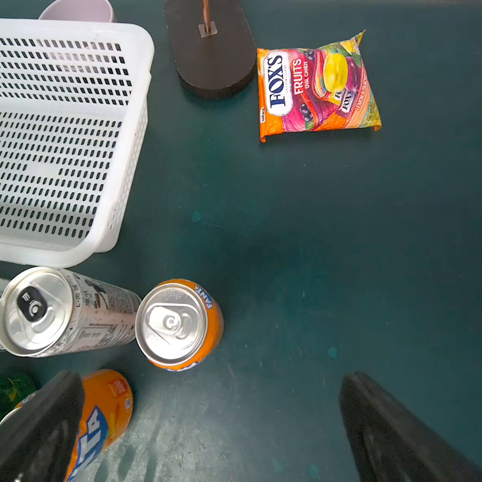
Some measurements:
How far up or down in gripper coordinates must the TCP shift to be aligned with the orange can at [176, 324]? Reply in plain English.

The gripper's vertical error to the orange can at [176, 324], expressed in its own frame, is 6.0 centimeters down.

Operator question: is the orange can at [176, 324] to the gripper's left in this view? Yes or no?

yes

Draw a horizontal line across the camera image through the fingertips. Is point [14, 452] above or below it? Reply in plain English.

Point [14, 452] appears below the fingertips in the camera image.

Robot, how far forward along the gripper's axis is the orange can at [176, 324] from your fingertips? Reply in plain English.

Measured along the approach axis, the fingertips are short of the orange can at [176, 324] by 9.4 centimeters.

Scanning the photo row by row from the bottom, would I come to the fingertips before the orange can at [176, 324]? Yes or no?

Yes.

